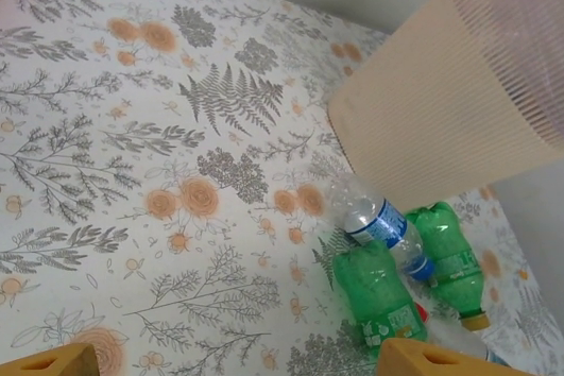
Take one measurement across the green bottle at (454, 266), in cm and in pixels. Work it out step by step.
True size ≈ 5.3 cm
Endpoints: (433, 274), (476, 259)
Apparent size = √((476 − 433)² + (274 − 259)²) = 46 px
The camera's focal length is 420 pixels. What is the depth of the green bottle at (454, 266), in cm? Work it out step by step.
Depth = focal length × true size / apparent size = 420 × 5.3 / 46 = 48.4 cm
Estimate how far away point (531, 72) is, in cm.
37.2
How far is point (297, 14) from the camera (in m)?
0.637
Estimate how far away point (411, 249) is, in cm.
46.9
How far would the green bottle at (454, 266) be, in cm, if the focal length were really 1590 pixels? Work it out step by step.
Depth = focal length × true size / apparent size = 1590 × 5.3 / 46 = 183.2 cm
